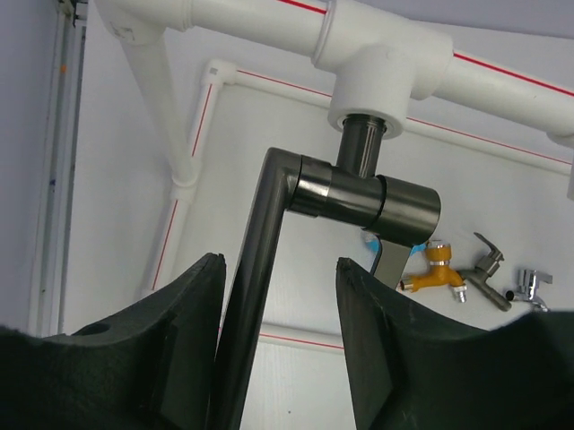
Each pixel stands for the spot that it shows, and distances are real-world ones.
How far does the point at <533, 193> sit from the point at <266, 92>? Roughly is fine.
~51 centimeters
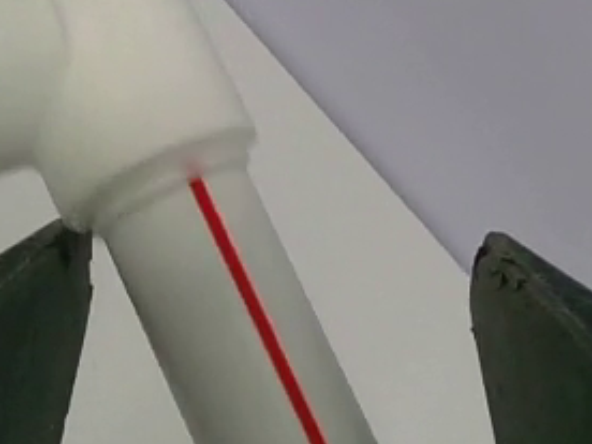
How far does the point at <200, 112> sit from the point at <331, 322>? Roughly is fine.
~46 centimeters
